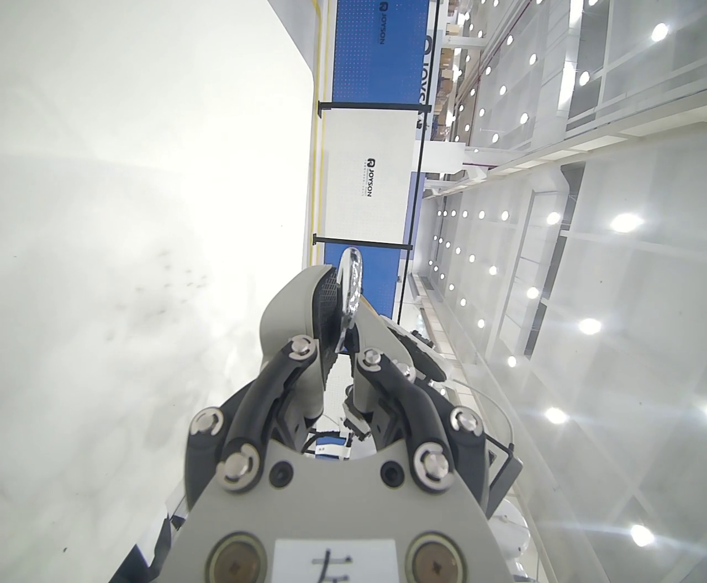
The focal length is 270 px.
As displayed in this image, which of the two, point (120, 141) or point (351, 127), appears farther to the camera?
point (351, 127)

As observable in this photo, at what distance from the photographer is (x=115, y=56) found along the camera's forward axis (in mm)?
162

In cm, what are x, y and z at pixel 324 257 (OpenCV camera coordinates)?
(-24.2, -44.6, 334.7)

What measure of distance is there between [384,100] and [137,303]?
3.150m

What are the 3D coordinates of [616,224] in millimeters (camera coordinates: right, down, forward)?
(6339, -1591, 5722)

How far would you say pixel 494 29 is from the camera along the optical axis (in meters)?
8.541

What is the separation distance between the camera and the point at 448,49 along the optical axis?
387.45 inches

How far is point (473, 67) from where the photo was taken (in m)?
9.676

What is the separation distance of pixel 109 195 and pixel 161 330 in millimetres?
127

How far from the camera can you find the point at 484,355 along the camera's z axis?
338.51 inches

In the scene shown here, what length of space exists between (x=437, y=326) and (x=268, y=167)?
10.093m

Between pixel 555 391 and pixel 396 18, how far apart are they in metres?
8.032

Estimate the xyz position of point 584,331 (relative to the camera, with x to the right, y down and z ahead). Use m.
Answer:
(5.808, 0.934, 6.112)

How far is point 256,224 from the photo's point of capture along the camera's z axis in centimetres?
41.4

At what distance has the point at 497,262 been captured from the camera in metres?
8.963

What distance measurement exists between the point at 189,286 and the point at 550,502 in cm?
916.5

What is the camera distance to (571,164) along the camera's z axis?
7.018 m

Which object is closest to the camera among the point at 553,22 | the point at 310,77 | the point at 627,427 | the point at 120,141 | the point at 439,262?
the point at 120,141

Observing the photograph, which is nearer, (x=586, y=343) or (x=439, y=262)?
(x=586, y=343)

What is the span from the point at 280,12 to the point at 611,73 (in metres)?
8.229

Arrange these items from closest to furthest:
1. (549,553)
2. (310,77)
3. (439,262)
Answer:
(310,77) → (549,553) → (439,262)

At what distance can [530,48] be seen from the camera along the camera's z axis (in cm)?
733.7

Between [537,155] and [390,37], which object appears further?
[537,155]
